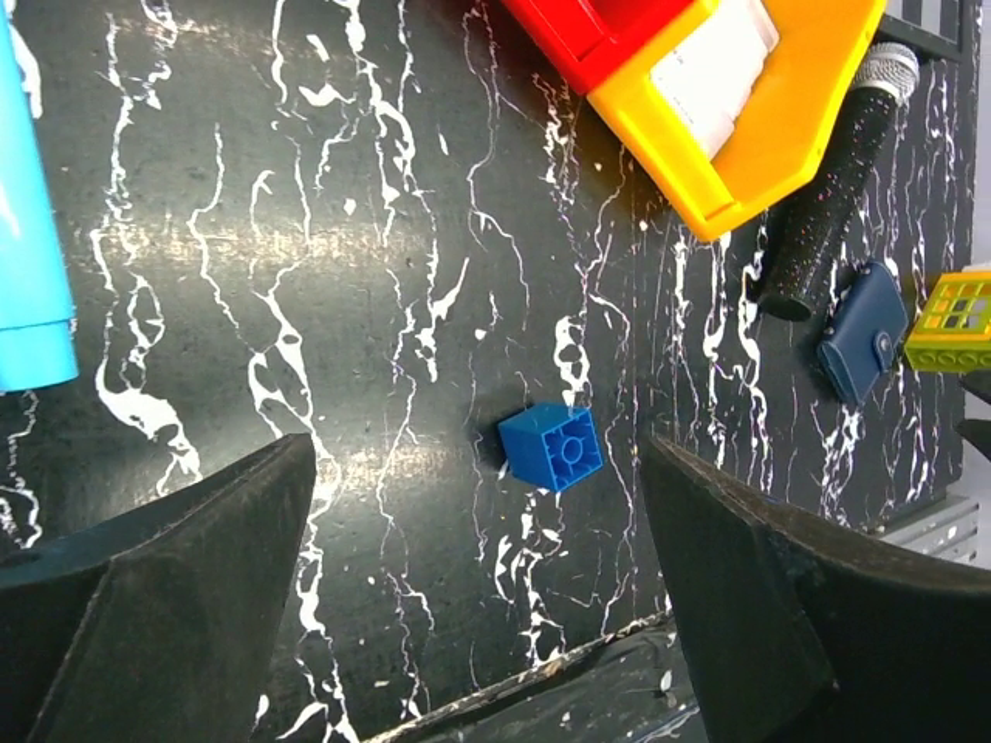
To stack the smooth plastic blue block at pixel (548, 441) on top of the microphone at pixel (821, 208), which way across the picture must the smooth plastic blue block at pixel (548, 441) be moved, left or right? right
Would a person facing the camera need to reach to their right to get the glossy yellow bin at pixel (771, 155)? no
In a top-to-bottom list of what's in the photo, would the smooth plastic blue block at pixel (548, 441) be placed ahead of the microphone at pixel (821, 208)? no
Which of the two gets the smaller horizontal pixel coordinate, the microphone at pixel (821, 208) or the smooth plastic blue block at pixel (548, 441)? the smooth plastic blue block
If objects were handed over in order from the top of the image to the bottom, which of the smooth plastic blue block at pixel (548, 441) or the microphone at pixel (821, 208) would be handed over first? the microphone
